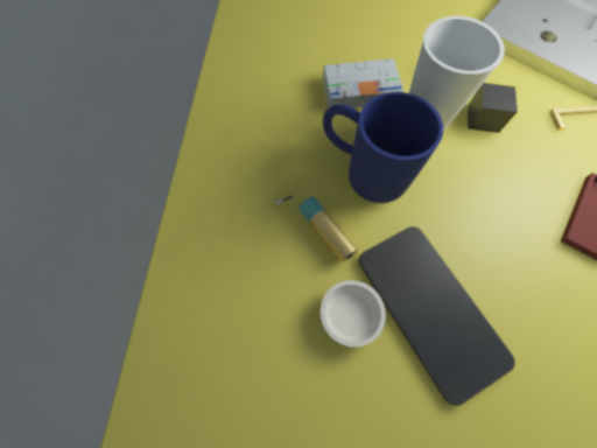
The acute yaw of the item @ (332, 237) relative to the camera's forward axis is 36 deg.
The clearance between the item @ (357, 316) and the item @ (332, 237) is 0.021 m.
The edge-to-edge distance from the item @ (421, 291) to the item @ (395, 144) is 0.033 m.
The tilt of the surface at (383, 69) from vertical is 90 deg.
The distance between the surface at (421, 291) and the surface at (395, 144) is 0.156 m.
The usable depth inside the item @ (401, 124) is 0.085 m.
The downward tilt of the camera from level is 68 deg.
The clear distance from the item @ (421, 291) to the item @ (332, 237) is 0.005 m.
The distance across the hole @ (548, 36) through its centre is 0.022 m.
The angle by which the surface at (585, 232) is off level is 0 deg.
